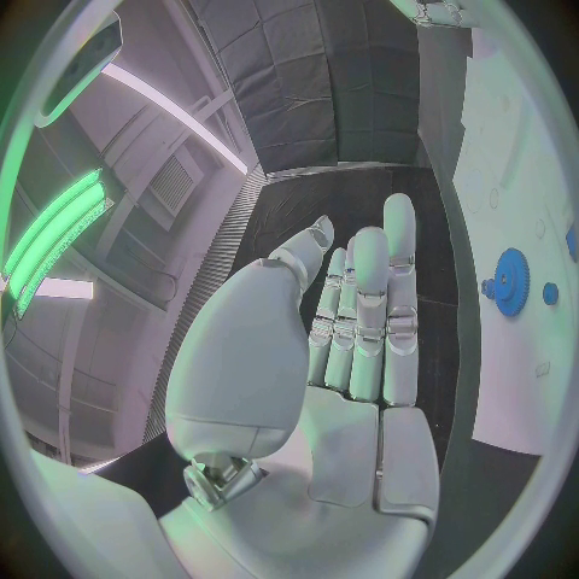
Input: Of the spot at column 210, row 270 and the spot at column 434, row 351, which has the smaller depth?
Output: The spot at column 434, row 351 is nearer the lens.
Input: Please tell me the depth of the spot at column 292, row 142 as seen from the camera. A rough figure will do.
Output: Depth: 100 centimeters.
Input: Where along the depth axis is the spot at column 296, row 200, counting from the camera? A rough figure will do.
Output: About 110 centimeters.
Input: please estimate depth for the spot at column 161, row 188
A rough figure will do.
Output: The depth is 126 centimeters.
Input: Tell me if the spot at column 182, row 244 is farther away than the spot at column 327, row 210.
Output: yep
Input: What is the direct line distance between the spot at column 296, row 200 and the spot at column 182, row 244? A rough figure will do.
Output: Straight line: 130 centimeters.
